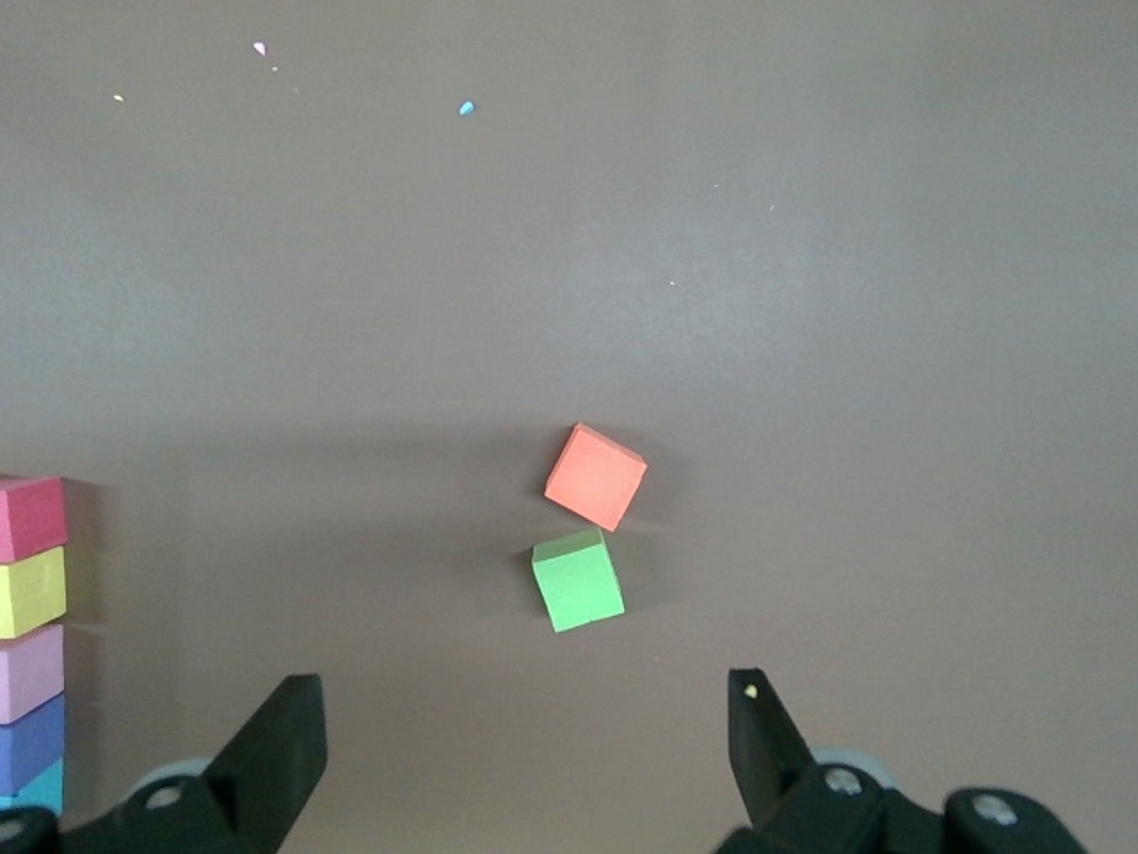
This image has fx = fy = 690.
The camera sees the yellow cube located at column 32, row 588 at a depth of 56.9 centimetres.
The physical width of the orange block located at column 594, row 481 comes out to 6.3 centimetres.
For the green cube located at column 575, row 570, the width is 5.9 centimetres.
The z-distance from the camera to the pink block located at column 32, row 520 is 56.5 centimetres.
The camera depth at the orange block located at column 594, row 481 is 53.4 centimetres.
The green cube located at column 575, row 570 appears at a camera distance of 54.2 centimetres.
